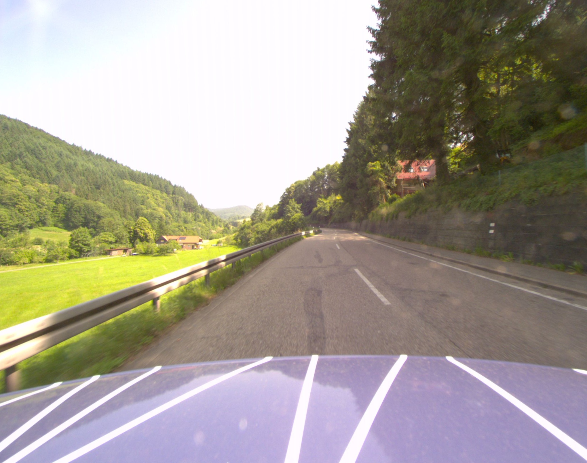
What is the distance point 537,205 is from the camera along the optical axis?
7.65 meters

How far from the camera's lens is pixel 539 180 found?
27.8ft

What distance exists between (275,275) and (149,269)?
75.0 metres

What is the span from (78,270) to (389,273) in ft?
320

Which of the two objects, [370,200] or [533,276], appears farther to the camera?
[370,200]

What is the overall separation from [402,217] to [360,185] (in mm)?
24728

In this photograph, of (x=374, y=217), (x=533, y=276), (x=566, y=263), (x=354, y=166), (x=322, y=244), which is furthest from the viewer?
(x=354, y=166)

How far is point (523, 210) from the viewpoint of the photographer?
818 cm

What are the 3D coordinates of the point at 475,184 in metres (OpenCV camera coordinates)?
(9.14, -2.35, 12.23)

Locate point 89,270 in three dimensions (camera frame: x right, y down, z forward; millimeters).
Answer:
(-56241, 10809, 79083)

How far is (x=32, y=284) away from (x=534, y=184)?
78674mm

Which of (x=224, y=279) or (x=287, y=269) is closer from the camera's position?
(x=224, y=279)

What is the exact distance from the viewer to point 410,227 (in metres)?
19.5

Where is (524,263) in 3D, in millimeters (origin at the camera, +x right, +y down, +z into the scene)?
(7451, 1026, 7797)

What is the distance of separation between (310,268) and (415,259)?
5414 millimetres

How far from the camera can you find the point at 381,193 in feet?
138

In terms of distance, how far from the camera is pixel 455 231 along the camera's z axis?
1248cm

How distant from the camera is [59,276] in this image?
66.7 meters

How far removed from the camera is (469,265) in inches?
366

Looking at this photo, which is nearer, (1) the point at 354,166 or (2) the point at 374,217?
(2) the point at 374,217

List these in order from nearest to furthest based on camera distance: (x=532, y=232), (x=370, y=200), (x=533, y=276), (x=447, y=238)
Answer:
(x=533, y=276) → (x=532, y=232) → (x=447, y=238) → (x=370, y=200)

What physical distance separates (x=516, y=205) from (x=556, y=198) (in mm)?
1560

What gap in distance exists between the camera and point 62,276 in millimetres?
67092
